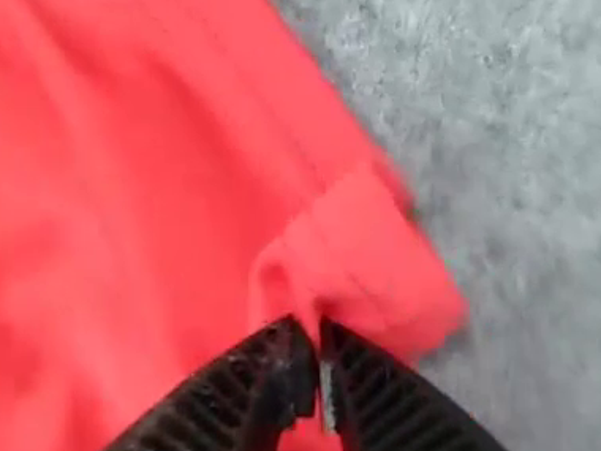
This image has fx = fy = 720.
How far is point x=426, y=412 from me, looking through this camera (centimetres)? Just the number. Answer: 10.4
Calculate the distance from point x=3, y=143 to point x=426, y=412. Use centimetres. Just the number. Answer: 8.5
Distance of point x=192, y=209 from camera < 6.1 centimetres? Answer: No.
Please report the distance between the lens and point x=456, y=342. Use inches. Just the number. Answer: 5.7
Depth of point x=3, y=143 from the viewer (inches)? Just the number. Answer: 5.1
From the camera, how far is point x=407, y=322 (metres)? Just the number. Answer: 0.134
